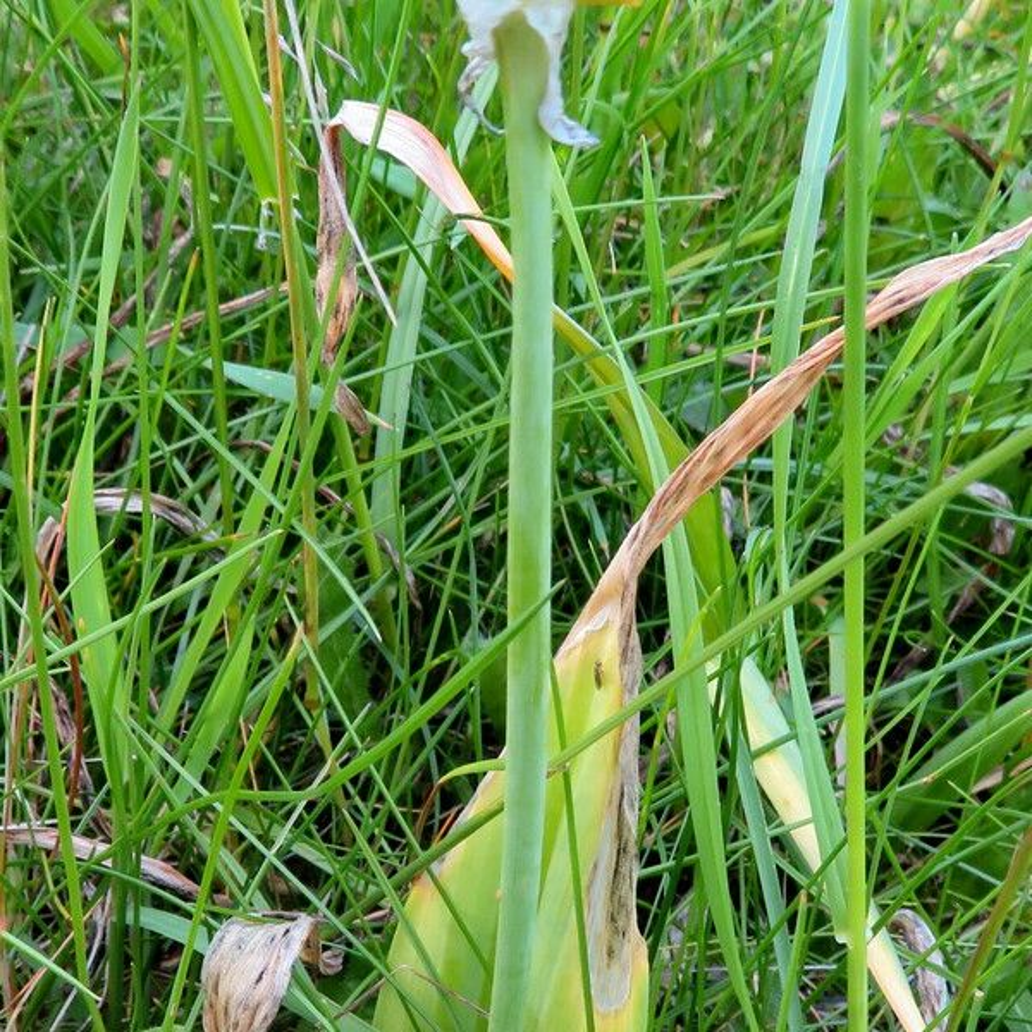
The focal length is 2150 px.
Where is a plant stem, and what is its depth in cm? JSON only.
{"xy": [525, 511], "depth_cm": 40.8}
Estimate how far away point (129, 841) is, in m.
0.529
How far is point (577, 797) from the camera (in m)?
0.492
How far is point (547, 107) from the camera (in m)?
0.375
